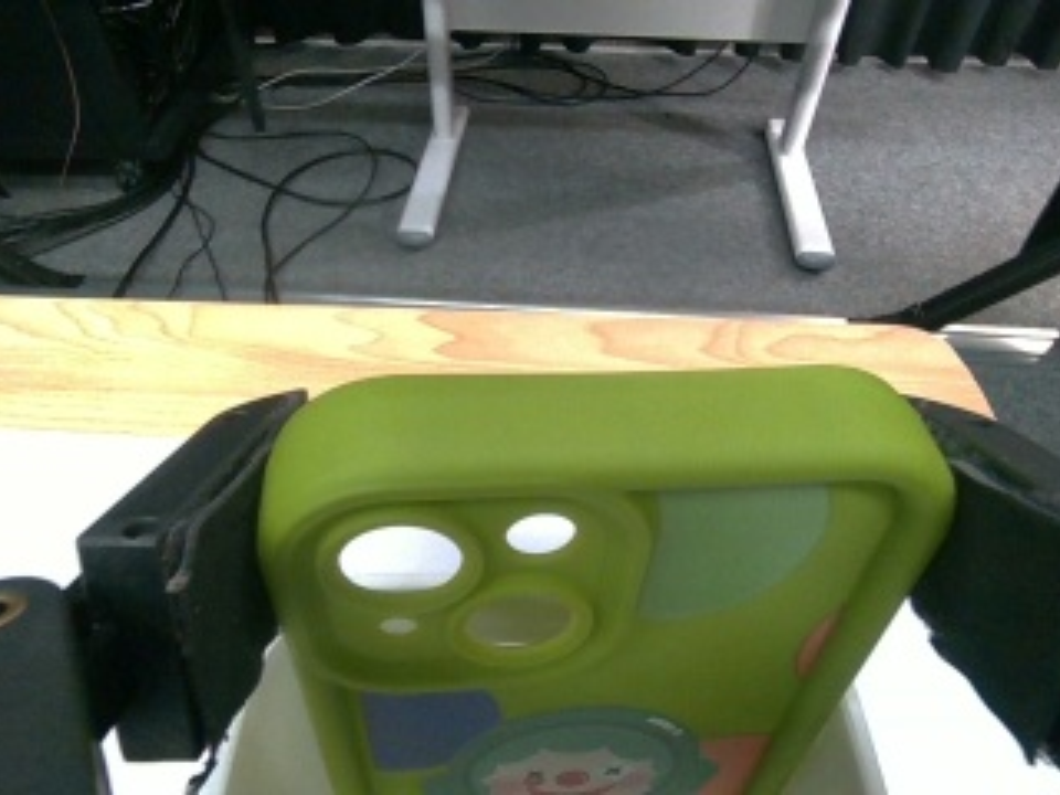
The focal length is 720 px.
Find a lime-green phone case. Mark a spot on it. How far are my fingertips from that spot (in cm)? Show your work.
Where the fingertips would meet: pixel (575, 438), depth ≈ 11.2 cm
Lime-green phone case: pixel (594, 561), depth ≈ 7.7 cm
Forward = object depth − fingertip depth = 7.7 − 11.2 = -3.5 cm
Right of the fingertips ≈ -0.1 cm
Down from the fingertips ≈ 1.1 cm
Distance = √(forward² + right² + down²) = √((-3.5)² + (-0.1)² + 1.1²) = 3.7 cm
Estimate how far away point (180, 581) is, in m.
0.064
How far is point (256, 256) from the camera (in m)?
1.371
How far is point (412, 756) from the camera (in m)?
0.096
